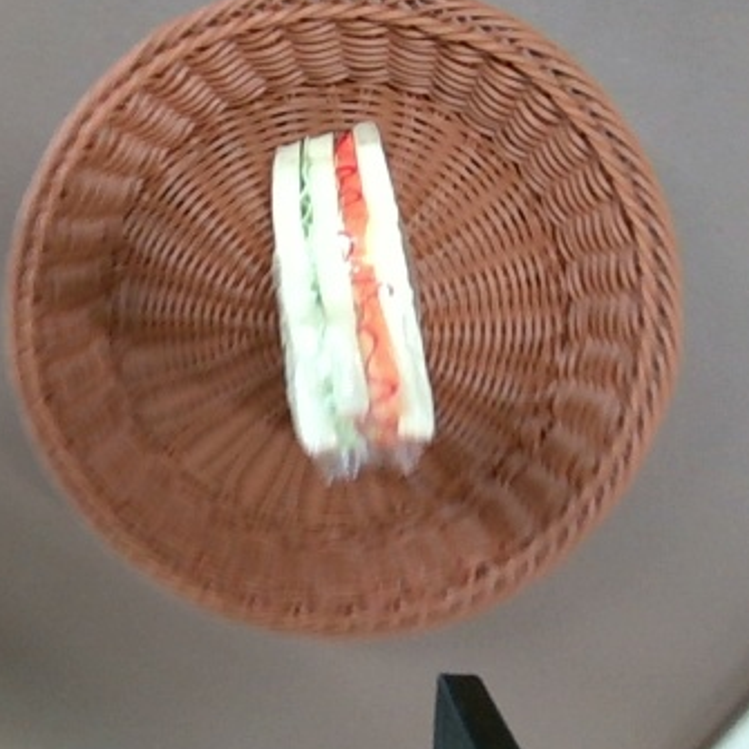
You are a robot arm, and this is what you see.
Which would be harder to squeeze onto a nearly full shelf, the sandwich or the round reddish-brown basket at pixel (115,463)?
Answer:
the round reddish-brown basket
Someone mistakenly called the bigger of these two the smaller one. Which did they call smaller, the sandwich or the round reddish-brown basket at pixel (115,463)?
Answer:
the round reddish-brown basket
